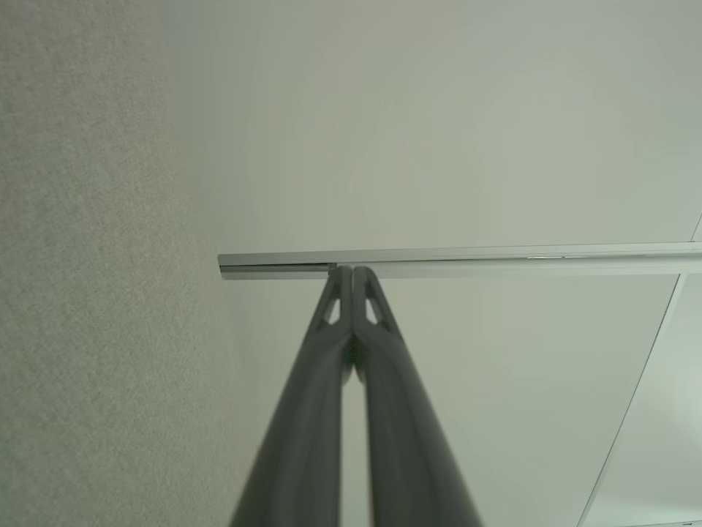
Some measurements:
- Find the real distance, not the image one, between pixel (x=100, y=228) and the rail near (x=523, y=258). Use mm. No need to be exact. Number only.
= 728
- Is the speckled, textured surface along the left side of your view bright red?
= No, it's greyish-beige.
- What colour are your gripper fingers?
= Dark grey
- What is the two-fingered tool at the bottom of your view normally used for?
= Grasping and holding objects
